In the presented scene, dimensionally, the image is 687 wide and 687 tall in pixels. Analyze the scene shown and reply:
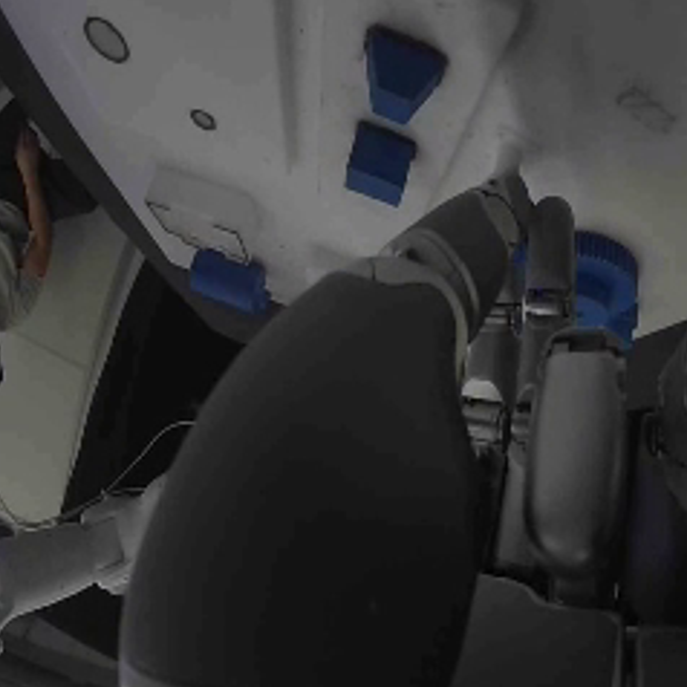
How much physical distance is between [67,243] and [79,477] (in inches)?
29.83

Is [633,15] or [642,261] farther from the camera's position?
[642,261]

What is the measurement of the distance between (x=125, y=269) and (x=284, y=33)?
1678mm

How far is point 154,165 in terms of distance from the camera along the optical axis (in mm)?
230

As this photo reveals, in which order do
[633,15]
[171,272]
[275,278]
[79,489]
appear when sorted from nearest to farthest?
[633,15] < [275,278] < [171,272] < [79,489]

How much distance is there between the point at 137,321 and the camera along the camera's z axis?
1.430 m

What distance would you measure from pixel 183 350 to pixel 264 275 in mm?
1195

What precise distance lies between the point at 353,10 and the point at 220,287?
9.44 inches

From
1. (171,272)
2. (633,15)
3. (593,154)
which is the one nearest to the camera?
(633,15)

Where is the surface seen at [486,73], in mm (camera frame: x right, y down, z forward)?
(39, -63, 97)

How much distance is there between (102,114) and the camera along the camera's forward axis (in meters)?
0.178

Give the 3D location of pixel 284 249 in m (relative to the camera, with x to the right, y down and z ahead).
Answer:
(-0.043, -0.053, 0.276)

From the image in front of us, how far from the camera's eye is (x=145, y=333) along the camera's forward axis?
4.678ft

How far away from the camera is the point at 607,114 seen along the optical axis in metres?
0.096

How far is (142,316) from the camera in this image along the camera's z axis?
1.434m

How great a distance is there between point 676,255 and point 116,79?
260mm

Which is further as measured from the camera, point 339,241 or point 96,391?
point 96,391

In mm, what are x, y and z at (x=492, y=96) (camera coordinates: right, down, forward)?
(47, -65, 112)

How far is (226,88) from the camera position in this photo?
0.138 metres

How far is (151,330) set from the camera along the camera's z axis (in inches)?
56.03

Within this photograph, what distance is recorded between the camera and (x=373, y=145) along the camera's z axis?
0.130 meters

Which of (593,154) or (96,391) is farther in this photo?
(96,391)

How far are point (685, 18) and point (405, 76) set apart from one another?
0.253 ft
